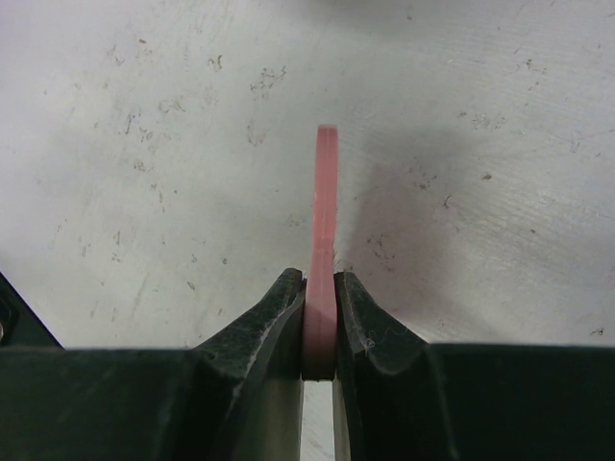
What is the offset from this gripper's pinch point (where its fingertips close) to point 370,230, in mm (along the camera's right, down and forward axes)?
(41, -18, 145)

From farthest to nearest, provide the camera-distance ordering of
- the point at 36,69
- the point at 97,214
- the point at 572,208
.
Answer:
the point at 36,69
the point at 97,214
the point at 572,208

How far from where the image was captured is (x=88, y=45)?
51.8 cm

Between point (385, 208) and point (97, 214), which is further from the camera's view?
point (97, 214)

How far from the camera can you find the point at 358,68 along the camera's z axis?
31.3 centimetres

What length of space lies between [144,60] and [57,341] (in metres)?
0.332

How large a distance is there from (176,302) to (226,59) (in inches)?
9.03

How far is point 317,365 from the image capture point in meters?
0.115

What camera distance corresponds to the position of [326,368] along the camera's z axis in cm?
11.6

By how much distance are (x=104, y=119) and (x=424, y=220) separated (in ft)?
1.286

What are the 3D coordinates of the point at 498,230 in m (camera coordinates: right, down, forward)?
(0.117, 0.000, 0.249)

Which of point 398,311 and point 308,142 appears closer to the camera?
point 398,311

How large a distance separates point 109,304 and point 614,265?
1.441 feet

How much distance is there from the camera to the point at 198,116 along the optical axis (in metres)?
0.400

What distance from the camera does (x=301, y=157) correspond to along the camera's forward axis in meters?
0.333

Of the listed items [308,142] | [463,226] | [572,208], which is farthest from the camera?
[308,142]

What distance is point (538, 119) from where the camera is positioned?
24.3 centimetres

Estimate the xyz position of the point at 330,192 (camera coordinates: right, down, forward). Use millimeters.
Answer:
(10, -16, 174)

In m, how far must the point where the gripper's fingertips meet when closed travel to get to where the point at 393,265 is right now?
0.144

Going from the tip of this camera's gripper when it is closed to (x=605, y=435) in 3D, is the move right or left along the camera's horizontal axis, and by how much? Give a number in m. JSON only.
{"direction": "right", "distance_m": 0.017}

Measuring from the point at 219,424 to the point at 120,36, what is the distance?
542 mm

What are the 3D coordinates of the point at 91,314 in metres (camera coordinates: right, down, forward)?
(-0.231, 0.090, 0.456)

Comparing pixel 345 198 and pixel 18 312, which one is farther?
pixel 18 312

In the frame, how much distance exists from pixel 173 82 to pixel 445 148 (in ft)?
0.950

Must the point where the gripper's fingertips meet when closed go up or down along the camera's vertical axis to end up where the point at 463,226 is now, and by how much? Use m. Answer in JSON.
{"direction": "up", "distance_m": 0.021}

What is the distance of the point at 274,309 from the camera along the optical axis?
0.336ft

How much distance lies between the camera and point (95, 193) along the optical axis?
476 millimetres
